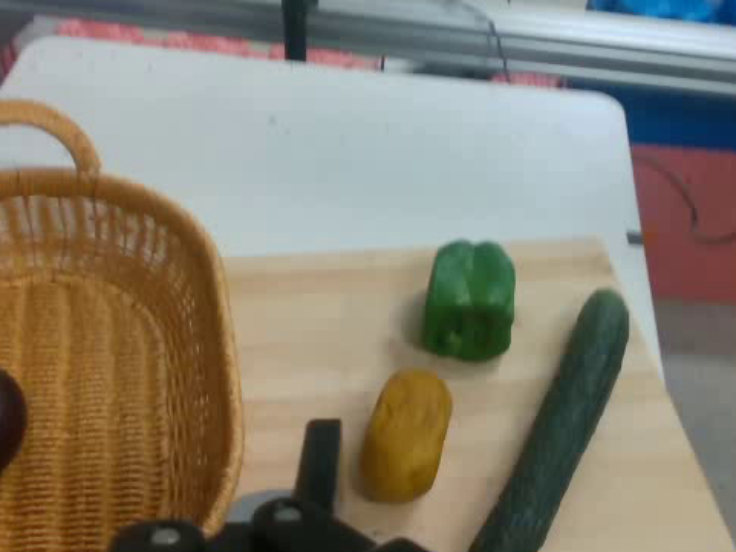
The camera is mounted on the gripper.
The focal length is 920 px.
I want to know how far the point at [352, 222] is from the camera. Answer in mm. Roughly is fine. Say it as you would aloud.
Answer:
seven hundred sixty-one millimetres
Give the pixel coordinates of any board.
Answer:
[314, 329]
